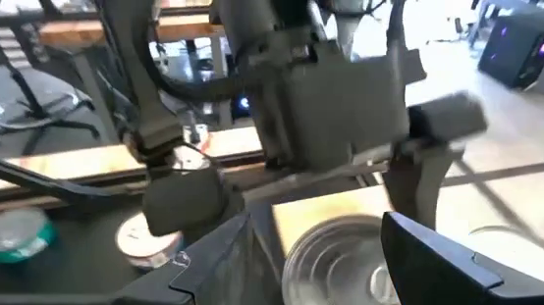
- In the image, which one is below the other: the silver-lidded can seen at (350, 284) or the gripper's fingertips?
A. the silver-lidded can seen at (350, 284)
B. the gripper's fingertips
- A.
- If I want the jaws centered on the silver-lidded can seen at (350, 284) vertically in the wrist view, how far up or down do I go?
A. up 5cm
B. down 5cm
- B.
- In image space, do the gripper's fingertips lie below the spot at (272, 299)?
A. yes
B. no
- B.
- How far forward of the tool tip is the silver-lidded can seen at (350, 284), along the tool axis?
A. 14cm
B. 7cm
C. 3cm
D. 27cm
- C.
